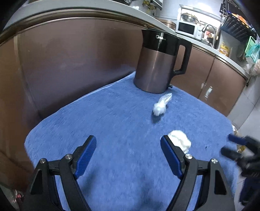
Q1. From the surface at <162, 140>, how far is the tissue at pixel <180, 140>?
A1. The distance is about 11.1 cm.

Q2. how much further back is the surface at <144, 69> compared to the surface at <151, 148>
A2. Something like 13.8 cm.

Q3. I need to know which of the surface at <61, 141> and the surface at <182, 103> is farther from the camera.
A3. The farther one is the surface at <182, 103>.

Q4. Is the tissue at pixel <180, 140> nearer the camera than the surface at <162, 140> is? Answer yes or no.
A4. no

